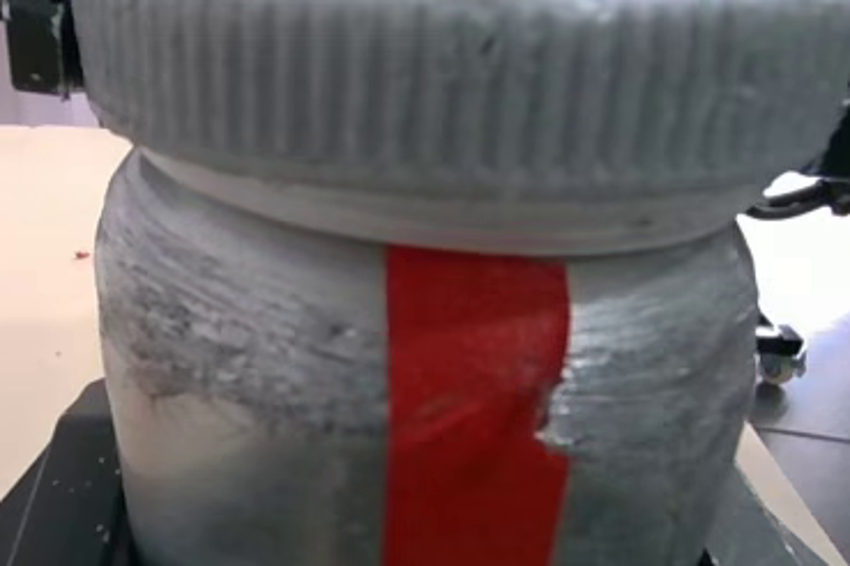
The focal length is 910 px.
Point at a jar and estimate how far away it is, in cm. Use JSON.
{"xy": [411, 537], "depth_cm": 5.5}
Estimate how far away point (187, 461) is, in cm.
5.8
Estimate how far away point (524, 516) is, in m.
0.054
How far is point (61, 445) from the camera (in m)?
0.073
